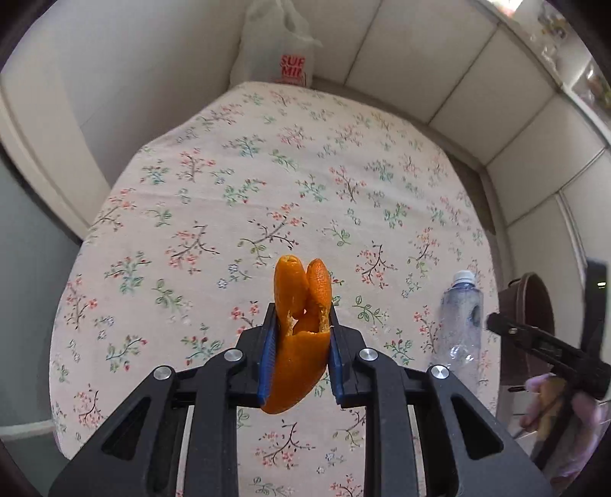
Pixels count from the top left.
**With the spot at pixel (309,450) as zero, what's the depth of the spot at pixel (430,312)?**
~0.090 metres

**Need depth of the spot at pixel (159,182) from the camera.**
~0.243 metres

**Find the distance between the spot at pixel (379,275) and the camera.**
~0.265 metres

